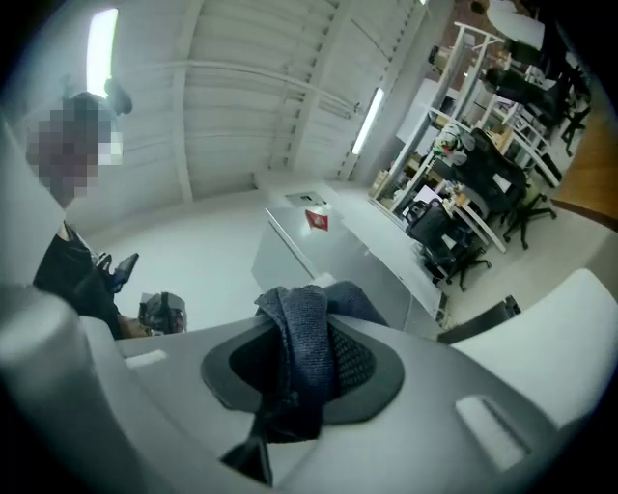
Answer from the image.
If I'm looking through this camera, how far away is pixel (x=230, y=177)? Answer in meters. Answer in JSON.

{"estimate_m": 1.472}

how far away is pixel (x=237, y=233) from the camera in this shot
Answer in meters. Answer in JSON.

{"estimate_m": 1.244}

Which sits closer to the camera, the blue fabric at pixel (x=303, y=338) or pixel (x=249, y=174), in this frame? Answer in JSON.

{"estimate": "blue fabric at pixel (x=303, y=338)"}

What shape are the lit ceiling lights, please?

The lit ceiling lights are long, narrow strips.

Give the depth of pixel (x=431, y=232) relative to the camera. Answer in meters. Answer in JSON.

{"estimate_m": 1.137}

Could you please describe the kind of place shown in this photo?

It appears to be an indoor workspace or office with desks, chairs and a high white ceiling.

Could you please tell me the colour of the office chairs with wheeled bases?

Black

